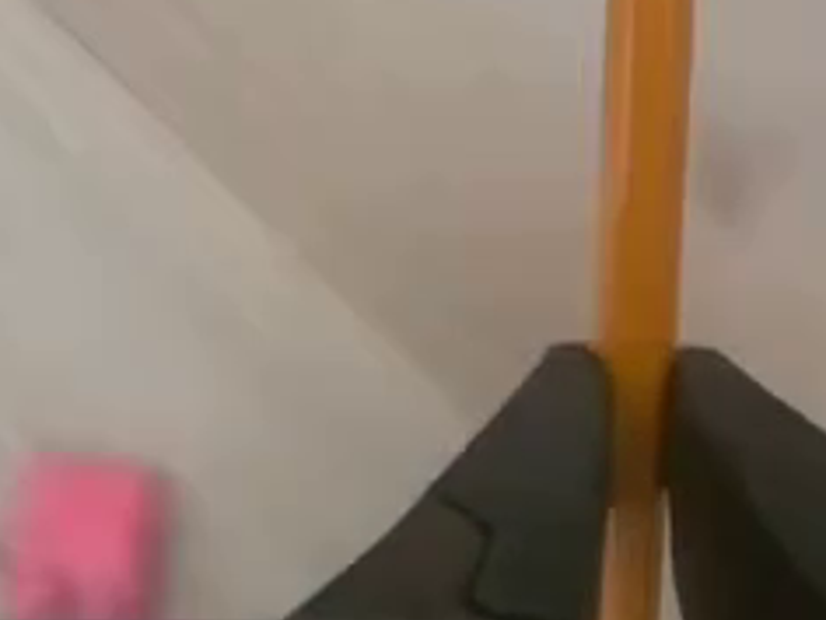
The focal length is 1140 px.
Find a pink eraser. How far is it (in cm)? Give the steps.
Location: (89, 502)
Edge pixels: (5, 537), (162, 537)
Apparent size = 162 − 5 = 157 px
Physical size ≈ 2.4 cm
Distance = focal length × physical size / apparent size = 1140 × 2.4 / 157 = 17.4 cm
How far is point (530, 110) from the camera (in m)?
0.168
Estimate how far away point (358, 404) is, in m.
0.167
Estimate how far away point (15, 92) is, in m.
0.172
